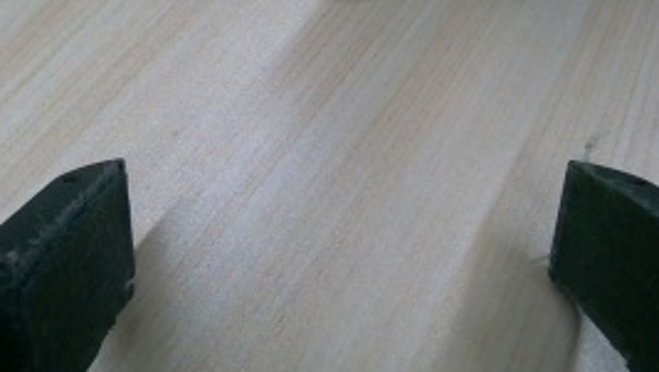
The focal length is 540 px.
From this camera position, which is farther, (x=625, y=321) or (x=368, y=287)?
(x=368, y=287)

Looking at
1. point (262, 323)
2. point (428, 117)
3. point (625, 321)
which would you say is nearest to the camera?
point (625, 321)

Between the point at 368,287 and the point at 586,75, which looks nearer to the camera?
the point at 368,287

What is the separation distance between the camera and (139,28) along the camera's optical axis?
0.411ft

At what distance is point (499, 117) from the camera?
12.0cm

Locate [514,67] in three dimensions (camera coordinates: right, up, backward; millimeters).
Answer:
(43, 28, -126)

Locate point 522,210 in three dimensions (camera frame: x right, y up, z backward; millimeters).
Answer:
(39, -5, -111)

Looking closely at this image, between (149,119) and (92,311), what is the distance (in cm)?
5.3

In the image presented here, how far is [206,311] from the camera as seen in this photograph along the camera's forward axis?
0.322 ft

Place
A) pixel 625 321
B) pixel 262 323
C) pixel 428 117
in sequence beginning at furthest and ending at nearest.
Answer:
pixel 428 117, pixel 262 323, pixel 625 321

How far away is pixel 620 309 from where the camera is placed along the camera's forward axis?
74 mm

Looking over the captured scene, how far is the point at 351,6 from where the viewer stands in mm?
132

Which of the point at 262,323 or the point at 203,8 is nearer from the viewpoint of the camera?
the point at 262,323

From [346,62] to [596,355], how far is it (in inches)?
3.04

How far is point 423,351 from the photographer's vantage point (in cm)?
9.8

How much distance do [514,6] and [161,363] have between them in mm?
116

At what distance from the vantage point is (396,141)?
116 millimetres

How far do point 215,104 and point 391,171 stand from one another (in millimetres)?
41

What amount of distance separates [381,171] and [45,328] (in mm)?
71

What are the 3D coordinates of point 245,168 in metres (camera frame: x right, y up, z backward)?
(-0.018, 0.004, -0.111)

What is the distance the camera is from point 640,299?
0.229ft

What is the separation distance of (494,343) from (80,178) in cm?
7.6

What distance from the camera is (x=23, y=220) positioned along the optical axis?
0.064 m
